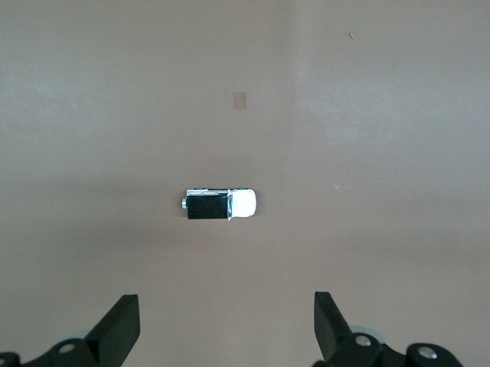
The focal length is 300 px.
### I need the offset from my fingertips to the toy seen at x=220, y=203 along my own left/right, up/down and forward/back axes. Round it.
4 centimeters left; 0 centimeters up; 36 centimeters forward.

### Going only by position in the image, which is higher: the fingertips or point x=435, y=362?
The fingertips.

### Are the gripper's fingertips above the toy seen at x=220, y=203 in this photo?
No.

